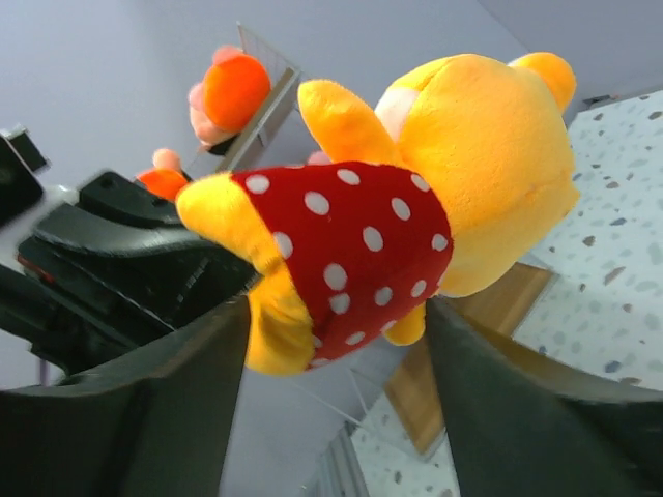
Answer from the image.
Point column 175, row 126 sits 0.653 metres from the camera.
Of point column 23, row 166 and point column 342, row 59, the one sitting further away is point column 342, row 59.
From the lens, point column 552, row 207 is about 0.166 metres away.
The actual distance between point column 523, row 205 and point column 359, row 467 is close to 0.599 metres.
